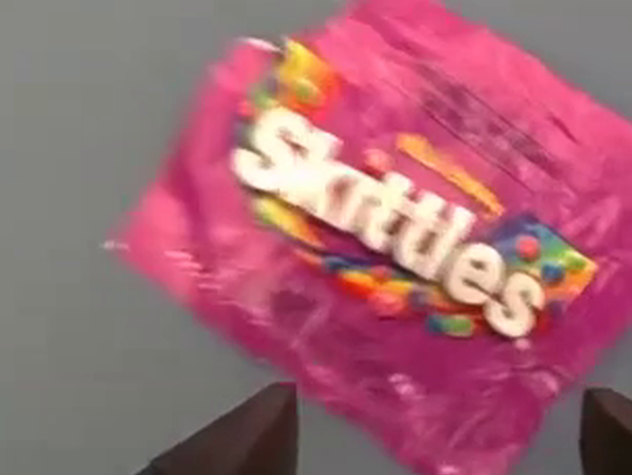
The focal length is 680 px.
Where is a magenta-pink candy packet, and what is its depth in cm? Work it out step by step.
Position in the image: (413, 218)
Edges: (210, 73), (600, 352)
Size in pixels = √((600 - 210)² + (352 - 73)²) = 480 px
Physical size ≈ 8.9 cm
Depth = focal length · physical size / size in pixels = 680 · 8.9 / 480 = 12.6 cm
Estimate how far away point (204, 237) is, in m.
0.129
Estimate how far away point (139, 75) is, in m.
0.128
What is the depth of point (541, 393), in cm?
12.9
